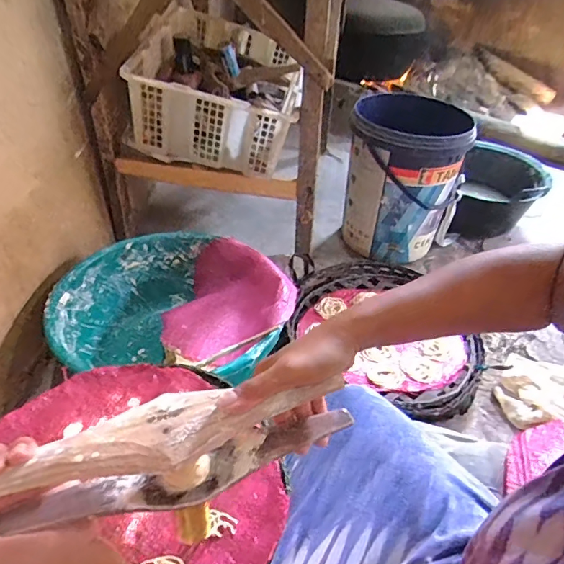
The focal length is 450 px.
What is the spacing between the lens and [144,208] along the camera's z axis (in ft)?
4.793

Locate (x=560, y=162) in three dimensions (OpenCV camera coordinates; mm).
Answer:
(1182, -504, 1902)

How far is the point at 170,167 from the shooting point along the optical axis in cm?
110.8

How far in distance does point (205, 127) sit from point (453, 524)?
877 millimetres

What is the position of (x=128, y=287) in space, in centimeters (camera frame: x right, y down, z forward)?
(-35.5, 1.4, 107.3)

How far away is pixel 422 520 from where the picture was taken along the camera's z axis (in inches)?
21.50

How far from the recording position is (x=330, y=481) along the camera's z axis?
600mm

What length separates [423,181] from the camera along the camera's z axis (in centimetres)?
113.7

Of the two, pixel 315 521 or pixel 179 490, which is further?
pixel 315 521

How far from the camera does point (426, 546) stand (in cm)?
52.1

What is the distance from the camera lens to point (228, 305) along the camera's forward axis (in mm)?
989

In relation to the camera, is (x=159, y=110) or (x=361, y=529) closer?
(x=361, y=529)

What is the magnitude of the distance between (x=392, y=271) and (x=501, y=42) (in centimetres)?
193.0

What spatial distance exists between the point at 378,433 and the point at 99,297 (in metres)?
0.683

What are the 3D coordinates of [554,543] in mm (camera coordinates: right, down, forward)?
(171, 164, 267)

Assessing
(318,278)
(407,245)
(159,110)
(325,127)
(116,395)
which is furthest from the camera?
(325,127)

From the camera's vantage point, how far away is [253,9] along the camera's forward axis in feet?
2.941

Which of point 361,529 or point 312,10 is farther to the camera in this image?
point 312,10

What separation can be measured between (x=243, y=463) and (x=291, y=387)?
9.0 centimetres

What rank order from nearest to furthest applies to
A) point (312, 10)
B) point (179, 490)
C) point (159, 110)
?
point (179, 490)
point (312, 10)
point (159, 110)

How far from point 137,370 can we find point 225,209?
94.5 cm

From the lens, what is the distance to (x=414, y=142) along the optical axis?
1.052 meters

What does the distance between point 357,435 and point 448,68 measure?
7.341 feet
